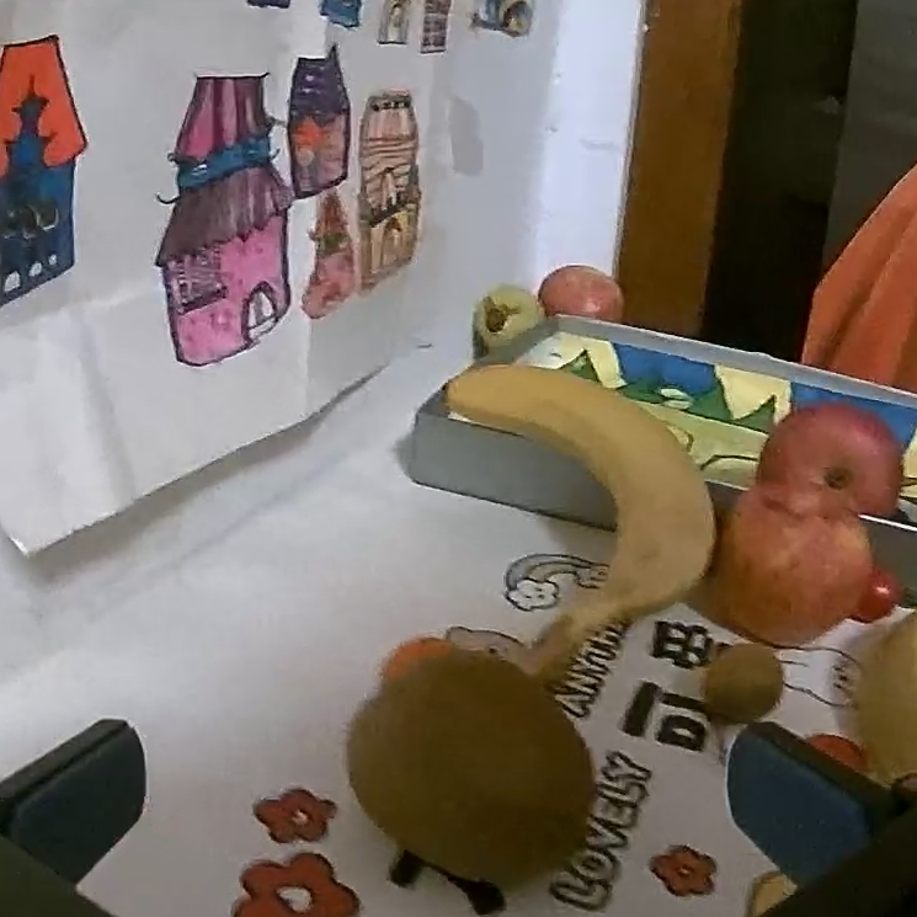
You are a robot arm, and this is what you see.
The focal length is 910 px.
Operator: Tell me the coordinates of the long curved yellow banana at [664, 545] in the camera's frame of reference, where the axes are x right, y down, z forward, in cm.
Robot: [8.3, 1.4, 32.5]
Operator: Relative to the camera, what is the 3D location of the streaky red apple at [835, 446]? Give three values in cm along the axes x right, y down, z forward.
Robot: [17.4, -2.7, 37.1]
